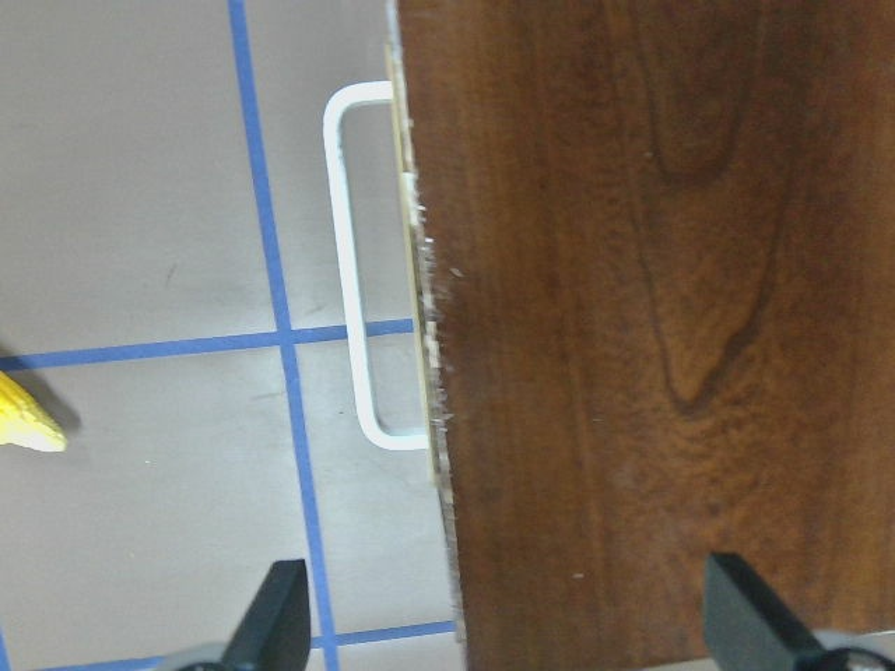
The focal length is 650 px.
Does the white handle lie left or right of the jaws?
1. right
2. left
2. left
In the approach direction, what's the distance between the fingertips and the white handle?
1. 15.9 cm
2. 29.0 cm
2. 29.0 cm
Identify whether the end effector should move up or down in the wrist image to point at the white handle.
1. up
2. down
1. up
